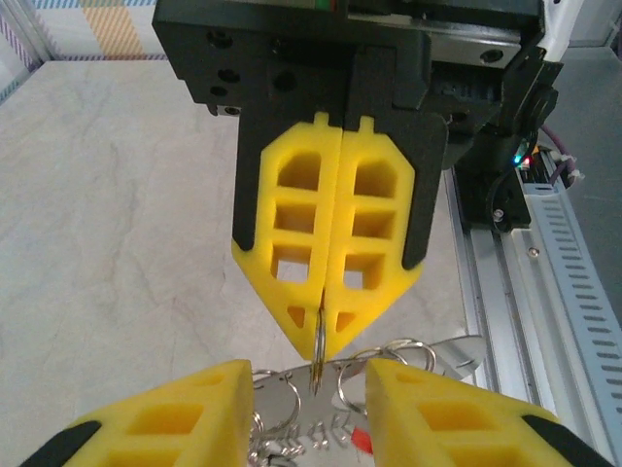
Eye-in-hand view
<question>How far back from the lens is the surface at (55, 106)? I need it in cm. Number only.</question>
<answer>62.2</answer>
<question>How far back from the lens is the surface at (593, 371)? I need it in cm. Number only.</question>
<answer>31.1</answer>
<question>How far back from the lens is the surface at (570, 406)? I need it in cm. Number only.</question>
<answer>29.6</answer>
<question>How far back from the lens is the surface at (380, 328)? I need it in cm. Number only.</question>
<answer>34.7</answer>
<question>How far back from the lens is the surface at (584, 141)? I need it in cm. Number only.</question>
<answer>47.9</answer>
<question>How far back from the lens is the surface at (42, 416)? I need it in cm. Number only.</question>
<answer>31.9</answer>
